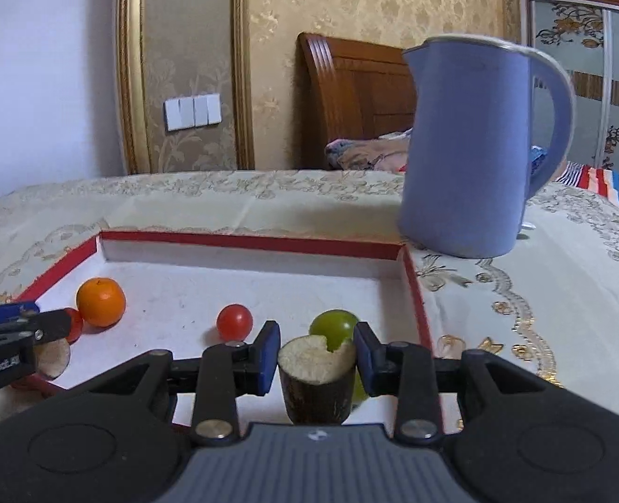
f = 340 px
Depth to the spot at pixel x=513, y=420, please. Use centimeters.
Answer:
approximately 5.3 cm
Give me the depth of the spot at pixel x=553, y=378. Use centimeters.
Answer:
approximately 18.9 cm
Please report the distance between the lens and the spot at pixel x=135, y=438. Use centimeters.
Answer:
approximately 5.0 cm
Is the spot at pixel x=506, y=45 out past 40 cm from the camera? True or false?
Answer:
false
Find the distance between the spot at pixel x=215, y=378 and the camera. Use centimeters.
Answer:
approximately 7.8 cm
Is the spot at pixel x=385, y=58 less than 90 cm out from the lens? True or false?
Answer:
false
